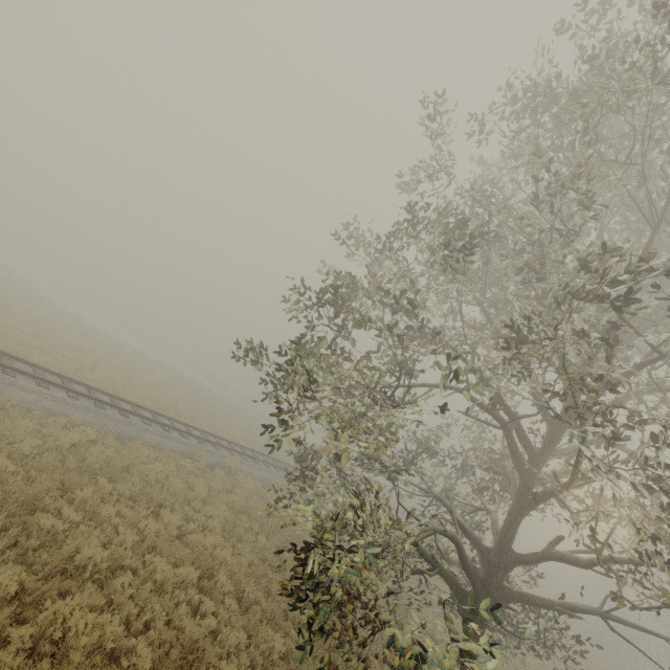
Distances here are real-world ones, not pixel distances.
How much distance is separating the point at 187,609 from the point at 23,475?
17.2 ft

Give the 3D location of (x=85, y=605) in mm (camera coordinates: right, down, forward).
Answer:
(-4344, 4708, 5828)

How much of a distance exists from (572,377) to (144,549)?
10.0 m

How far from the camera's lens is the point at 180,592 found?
24.3 ft

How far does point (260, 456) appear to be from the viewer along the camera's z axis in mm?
23094

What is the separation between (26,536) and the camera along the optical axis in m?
6.64

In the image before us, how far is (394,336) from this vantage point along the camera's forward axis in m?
9.77

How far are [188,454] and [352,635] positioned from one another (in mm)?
12950

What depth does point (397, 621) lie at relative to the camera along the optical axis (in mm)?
4949

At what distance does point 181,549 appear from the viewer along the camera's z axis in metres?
9.02

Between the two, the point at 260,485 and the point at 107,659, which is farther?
the point at 260,485

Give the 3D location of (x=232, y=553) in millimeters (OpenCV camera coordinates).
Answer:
(-3161, 6760, 10375)

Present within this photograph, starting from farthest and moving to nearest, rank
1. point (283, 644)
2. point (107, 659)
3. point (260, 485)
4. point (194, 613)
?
point (260, 485) → point (283, 644) → point (194, 613) → point (107, 659)

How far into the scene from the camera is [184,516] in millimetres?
10969

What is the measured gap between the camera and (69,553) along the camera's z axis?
630cm

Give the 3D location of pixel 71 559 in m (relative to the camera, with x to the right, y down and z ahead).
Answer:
(-4.96, 4.23, 6.30)

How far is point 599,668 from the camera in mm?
22734

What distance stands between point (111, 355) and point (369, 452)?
102 feet

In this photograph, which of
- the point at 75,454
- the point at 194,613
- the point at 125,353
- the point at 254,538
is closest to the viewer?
the point at 194,613

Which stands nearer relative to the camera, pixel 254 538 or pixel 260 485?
pixel 254 538
